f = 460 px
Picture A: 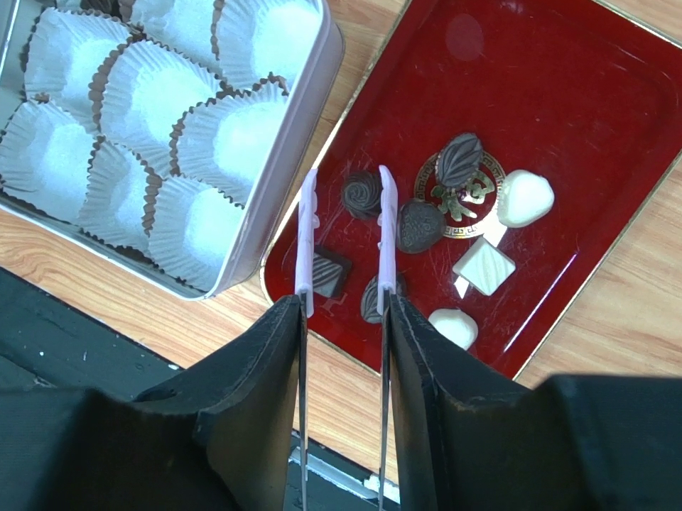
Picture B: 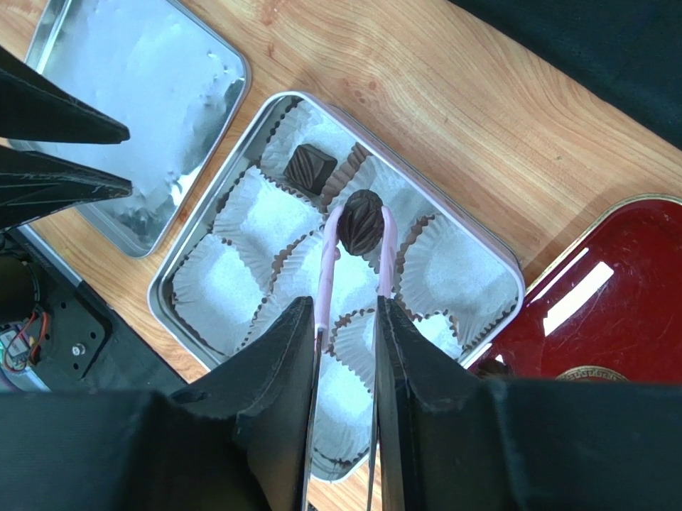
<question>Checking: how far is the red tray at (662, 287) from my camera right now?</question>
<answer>About 0.257 m</answer>
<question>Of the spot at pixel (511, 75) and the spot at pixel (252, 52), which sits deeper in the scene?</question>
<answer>The spot at pixel (252, 52)</answer>
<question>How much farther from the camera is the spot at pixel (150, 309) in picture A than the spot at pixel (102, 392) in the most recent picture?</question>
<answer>0.293 m</answer>
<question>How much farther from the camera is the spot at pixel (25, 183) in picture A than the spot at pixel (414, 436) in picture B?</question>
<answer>0.244 m</answer>
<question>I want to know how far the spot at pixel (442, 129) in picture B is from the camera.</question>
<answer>About 0.286 m</answer>
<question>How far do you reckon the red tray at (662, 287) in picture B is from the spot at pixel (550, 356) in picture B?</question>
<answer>About 0.073 m</answer>
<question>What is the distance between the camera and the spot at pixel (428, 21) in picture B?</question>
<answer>About 0.279 m</answer>
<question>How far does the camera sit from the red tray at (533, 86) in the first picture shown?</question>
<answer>About 0.260 m</answer>
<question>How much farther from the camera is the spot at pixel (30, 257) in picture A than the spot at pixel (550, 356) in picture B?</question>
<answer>0.058 m</answer>
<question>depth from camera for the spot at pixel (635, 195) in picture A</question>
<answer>About 0.255 m</answer>
